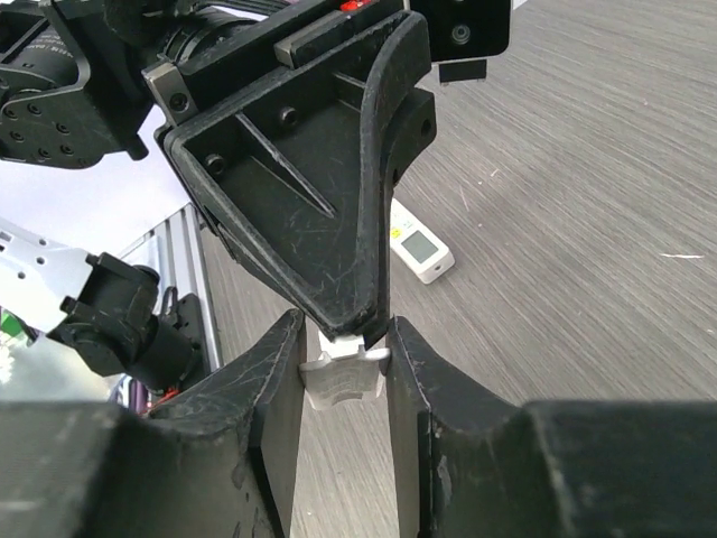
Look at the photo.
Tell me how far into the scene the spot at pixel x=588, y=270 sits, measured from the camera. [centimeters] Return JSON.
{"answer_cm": 36.8}

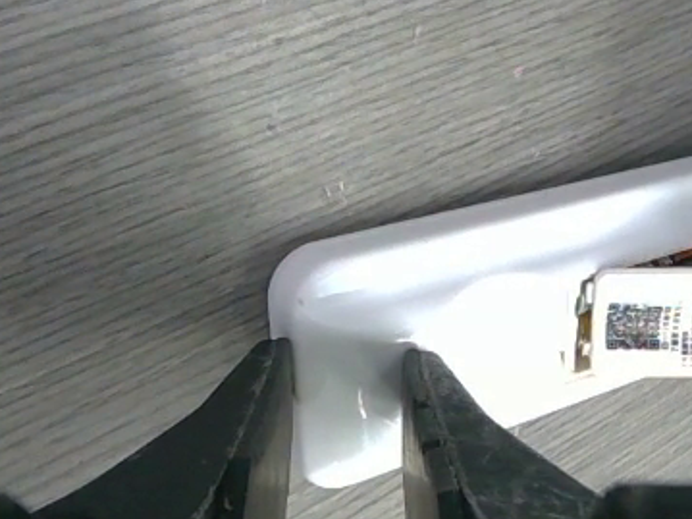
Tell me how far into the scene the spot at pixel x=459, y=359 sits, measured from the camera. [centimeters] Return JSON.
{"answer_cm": 15.8}

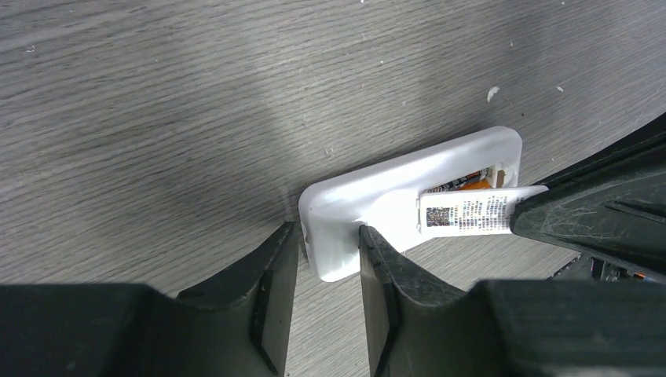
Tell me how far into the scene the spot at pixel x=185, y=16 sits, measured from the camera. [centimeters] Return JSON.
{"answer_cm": 11.1}

